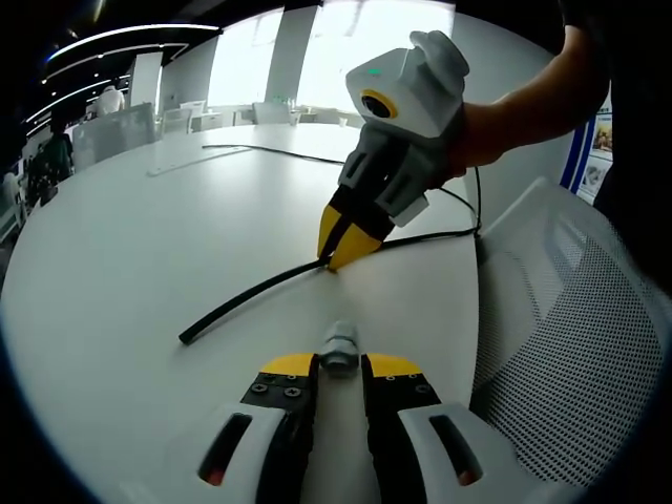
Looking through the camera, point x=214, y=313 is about 133 millimetres away.
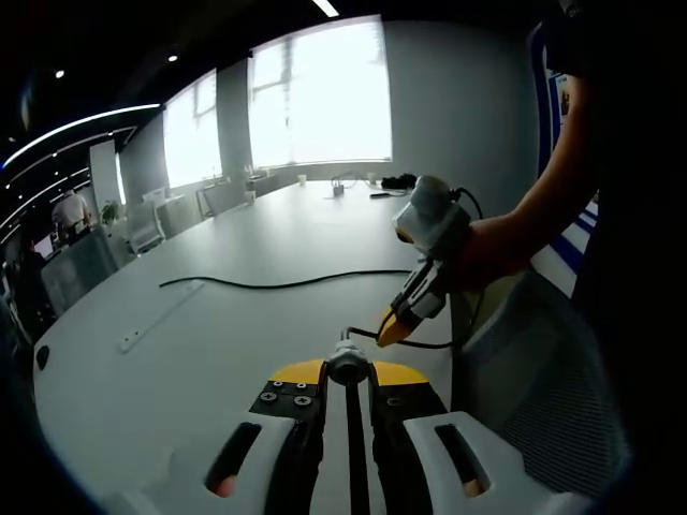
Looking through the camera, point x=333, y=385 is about 265 millimetres away.
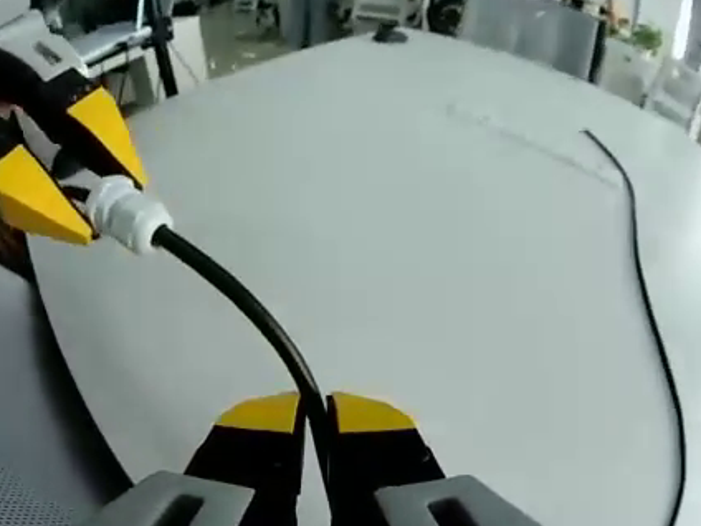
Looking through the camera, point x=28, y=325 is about 220 millimetres away.
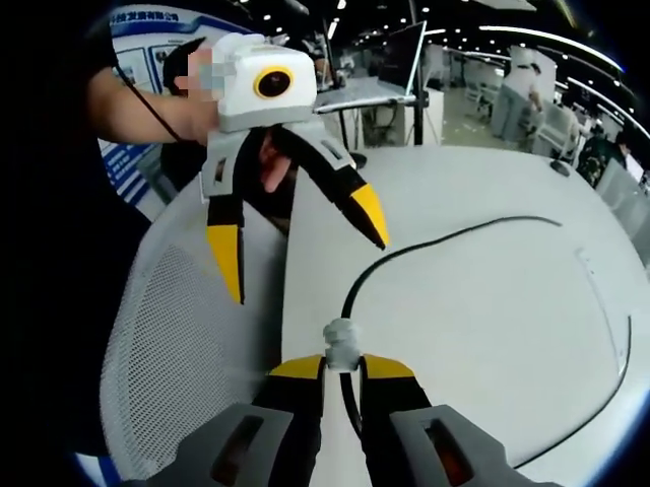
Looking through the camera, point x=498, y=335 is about 193 millimetres away.
